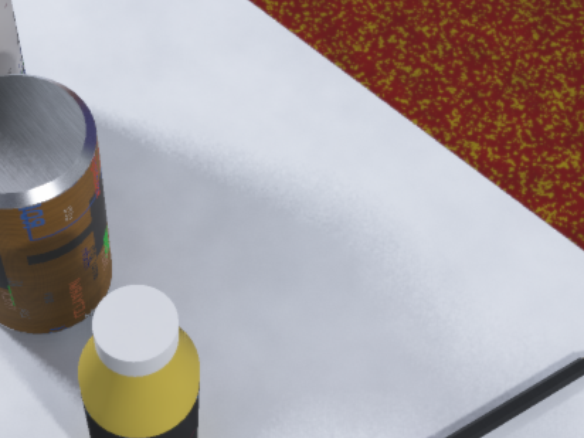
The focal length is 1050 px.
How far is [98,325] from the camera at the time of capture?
0.370 m

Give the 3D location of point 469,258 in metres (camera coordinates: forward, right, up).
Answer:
(0.552, 0.094, -0.021)

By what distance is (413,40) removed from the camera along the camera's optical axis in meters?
1.827

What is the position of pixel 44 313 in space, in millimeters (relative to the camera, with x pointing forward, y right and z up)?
(487, -114, -44)

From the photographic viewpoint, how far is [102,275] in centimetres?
49.9

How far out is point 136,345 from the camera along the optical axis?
367mm

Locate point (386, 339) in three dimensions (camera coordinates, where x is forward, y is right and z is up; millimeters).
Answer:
(523, 47, -60)

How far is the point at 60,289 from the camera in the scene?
47.3 cm

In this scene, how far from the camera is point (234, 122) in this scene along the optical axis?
58.5cm

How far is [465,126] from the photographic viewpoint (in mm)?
1738

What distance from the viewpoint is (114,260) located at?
533mm

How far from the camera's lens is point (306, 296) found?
53.2 centimetres
